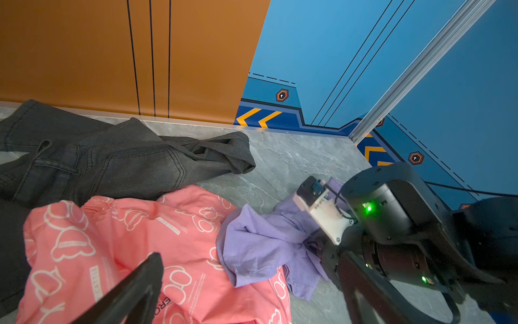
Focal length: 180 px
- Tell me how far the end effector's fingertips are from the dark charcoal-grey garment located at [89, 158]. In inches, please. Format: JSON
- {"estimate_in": 14.9}
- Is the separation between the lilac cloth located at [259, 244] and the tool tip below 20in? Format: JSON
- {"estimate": true}
